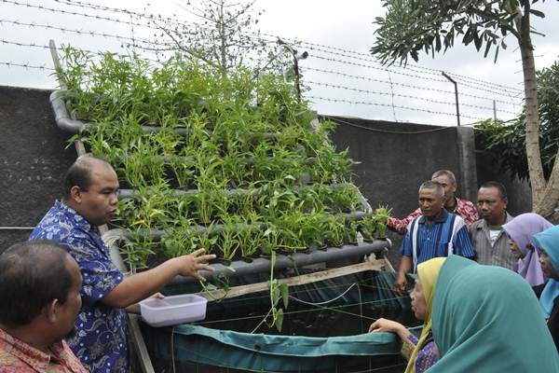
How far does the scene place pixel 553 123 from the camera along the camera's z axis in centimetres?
612

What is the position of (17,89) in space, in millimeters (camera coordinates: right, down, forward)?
(-1640, -609, 3104)

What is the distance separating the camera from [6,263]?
3.90 ft

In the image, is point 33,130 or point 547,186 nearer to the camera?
point 33,130

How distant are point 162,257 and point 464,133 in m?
4.38

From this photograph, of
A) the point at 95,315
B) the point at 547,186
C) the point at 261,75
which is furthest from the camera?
the point at 547,186

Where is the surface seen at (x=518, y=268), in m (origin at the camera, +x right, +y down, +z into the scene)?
(1.49, 0.51, 3.10)

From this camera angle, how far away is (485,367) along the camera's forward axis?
1.42m

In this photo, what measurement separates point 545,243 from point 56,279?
2.10 meters

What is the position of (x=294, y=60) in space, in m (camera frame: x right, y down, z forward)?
(0.14, -1.18, 4.62)

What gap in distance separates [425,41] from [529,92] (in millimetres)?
1152

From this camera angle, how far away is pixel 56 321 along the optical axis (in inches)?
48.4

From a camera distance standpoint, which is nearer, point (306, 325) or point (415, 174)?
point (306, 325)

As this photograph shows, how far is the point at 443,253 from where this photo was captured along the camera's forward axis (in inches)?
133

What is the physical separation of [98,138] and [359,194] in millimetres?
1800

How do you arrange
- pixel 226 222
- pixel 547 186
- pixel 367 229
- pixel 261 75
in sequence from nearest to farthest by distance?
pixel 226 222 → pixel 367 229 → pixel 261 75 → pixel 547 186

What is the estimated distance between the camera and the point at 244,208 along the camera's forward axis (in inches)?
119

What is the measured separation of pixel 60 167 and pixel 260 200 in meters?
1.29

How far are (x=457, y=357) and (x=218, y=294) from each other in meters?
1.34

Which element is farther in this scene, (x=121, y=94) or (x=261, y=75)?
(x=261, y=75)

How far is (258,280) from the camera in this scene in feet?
9.91

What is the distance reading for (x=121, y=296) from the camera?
1.93 m

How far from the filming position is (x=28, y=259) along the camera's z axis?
47.2 inches
